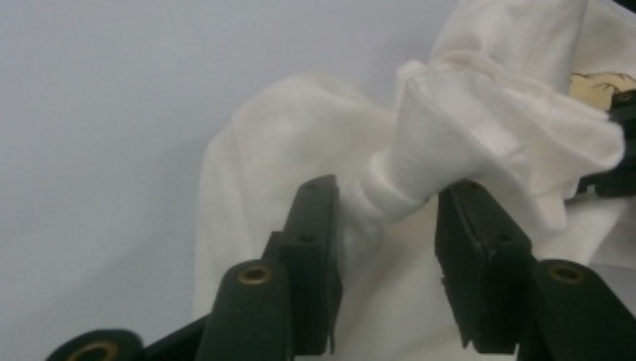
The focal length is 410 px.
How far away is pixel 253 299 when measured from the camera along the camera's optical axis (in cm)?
6.5

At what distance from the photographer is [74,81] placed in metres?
0.197

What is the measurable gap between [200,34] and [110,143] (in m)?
0.087

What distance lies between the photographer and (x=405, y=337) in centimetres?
11.1

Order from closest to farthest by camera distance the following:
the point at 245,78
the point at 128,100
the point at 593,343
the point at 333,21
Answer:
the point at 593,343 → the point at 128,100 → the point at 245,78 → the point at 333,21

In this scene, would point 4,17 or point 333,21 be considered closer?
point 4,17

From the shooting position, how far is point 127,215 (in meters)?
0.163

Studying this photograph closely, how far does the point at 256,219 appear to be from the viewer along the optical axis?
13.4 cm

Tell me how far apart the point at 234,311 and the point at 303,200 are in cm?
3.5

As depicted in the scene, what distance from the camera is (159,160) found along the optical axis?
7.07 inches

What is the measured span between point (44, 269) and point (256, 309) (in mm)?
119

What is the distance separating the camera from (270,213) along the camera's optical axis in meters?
0.130

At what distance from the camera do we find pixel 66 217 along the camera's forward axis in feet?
0.519

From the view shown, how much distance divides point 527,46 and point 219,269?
0.143m

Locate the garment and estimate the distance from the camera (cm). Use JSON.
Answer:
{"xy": [475, 119], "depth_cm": 9.5}

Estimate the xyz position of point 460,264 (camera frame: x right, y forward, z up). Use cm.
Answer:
(2.9, 8.1, -1.7)

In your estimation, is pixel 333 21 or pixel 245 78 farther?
pixel 333 21

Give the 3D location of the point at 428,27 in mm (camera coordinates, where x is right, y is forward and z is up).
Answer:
(77, 280, 107)
